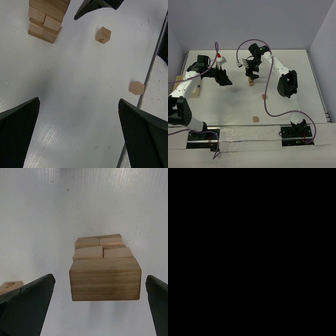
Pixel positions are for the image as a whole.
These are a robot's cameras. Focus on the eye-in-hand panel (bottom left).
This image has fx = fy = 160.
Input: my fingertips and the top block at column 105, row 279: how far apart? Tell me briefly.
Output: About 2 cm straight-line.
